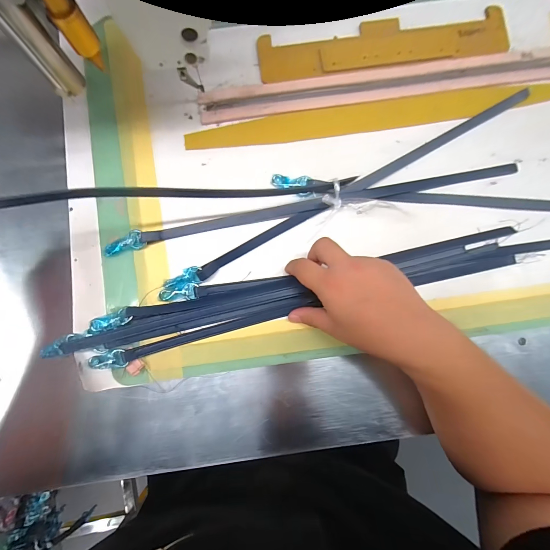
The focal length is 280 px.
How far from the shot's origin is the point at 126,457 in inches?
12.12

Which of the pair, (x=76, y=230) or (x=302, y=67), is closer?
(x=76, y=230)

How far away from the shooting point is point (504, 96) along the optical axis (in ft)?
1.225

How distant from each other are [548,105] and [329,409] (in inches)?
18.69

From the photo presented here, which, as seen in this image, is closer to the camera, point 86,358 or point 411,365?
point 411,365

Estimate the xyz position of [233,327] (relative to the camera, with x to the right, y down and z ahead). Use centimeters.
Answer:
(-5.2, 6.4, 33.2)

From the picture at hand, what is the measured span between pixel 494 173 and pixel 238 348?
0.392m

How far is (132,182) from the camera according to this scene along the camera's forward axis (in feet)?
1.164

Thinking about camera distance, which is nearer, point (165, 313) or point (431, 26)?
point (165, 313)

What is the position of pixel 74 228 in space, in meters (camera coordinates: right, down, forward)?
(-0.250, -0.056, 0.342)

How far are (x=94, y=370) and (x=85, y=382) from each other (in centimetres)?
1.5

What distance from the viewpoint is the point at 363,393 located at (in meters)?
0.329

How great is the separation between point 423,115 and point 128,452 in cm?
55.1

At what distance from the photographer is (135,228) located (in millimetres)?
344

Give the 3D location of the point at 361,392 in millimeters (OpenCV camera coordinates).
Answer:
(103, 143, 329)

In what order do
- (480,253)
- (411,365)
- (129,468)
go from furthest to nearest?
1. (480,253)
2. (129,468)
3. (411,365)

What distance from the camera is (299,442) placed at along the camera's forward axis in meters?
0.322

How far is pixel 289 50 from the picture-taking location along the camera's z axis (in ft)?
1.261

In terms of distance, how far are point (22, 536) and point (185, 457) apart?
514 millimetres

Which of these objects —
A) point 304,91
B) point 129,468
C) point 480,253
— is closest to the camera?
point 129,468

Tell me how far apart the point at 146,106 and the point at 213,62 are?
0.347ft

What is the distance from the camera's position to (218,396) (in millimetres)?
321

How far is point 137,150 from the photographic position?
1.181ft
